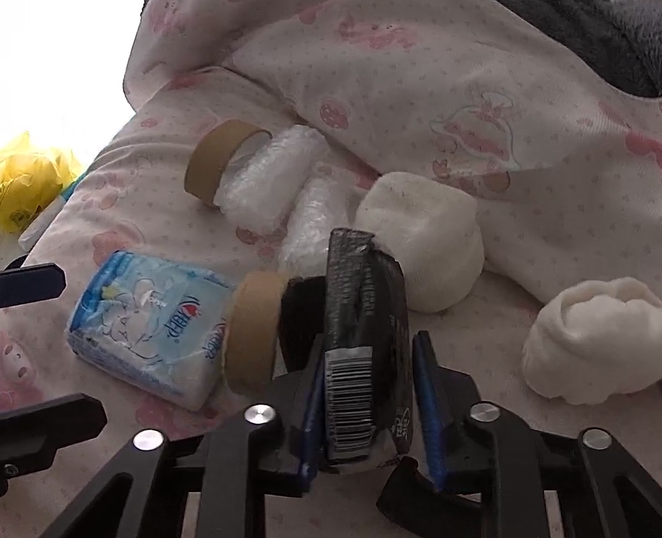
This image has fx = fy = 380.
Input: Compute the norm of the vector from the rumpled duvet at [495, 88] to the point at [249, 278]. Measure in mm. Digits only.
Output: 161
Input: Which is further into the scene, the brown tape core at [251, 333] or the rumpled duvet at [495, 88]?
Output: rumpled duvet
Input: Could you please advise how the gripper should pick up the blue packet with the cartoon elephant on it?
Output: Gently, by its sides, without squashing it
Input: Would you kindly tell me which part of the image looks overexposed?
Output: The top left corner
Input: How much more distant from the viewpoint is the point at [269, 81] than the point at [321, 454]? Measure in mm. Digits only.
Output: 197
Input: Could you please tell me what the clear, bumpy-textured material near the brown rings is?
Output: It looks like rolled-up bubble wrap.
